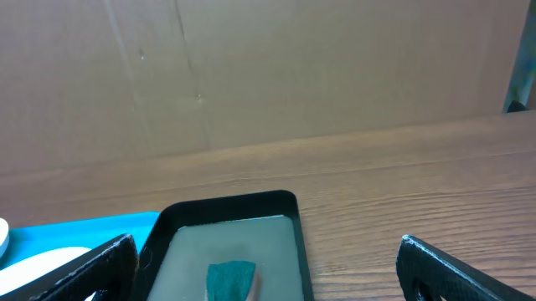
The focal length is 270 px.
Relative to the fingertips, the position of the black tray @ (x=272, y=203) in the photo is higher.
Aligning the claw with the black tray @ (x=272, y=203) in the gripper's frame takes 8mm right and 155mm down.
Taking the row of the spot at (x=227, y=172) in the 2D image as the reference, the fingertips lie below it.
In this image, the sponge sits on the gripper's left.
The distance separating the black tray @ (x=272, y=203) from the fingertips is 287mm.
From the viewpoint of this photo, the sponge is 268mm away.
